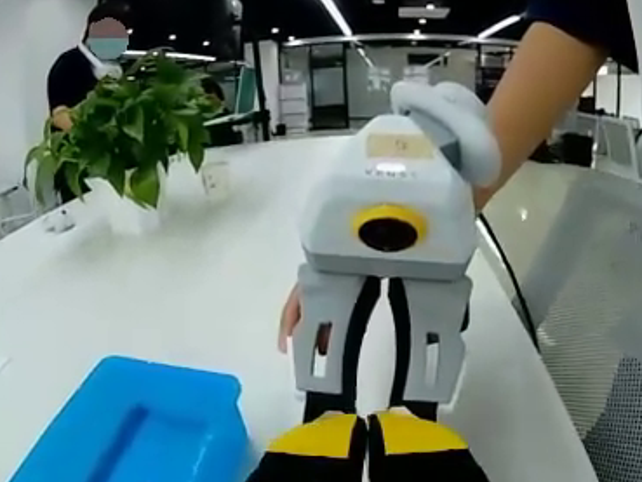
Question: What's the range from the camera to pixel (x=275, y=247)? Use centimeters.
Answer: 54.3 cm.

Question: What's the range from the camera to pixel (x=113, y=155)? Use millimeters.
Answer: 535 mm.

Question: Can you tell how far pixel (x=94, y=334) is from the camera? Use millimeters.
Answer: 357 mm.

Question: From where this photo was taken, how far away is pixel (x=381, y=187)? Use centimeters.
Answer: 13.3 cm.

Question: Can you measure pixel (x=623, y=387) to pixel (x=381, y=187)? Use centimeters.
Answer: 27.4 cm.

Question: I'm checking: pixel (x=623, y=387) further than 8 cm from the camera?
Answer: Yes.

